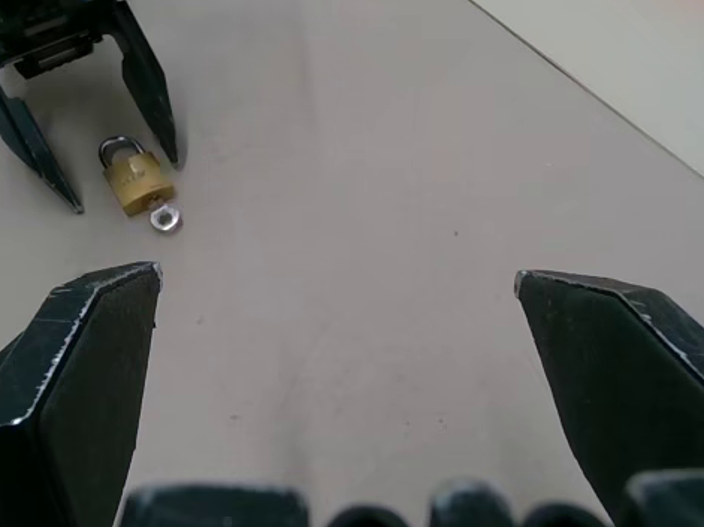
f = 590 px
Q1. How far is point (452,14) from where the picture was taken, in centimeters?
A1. 33.0 cm

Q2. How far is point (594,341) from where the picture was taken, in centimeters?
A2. 8.3 cm

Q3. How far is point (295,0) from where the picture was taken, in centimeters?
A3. 31.8 cm

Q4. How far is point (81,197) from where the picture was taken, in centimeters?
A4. 24.0 cm

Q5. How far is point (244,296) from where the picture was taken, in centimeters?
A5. 22.7 cm

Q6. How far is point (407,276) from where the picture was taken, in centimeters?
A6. 23.9 cm

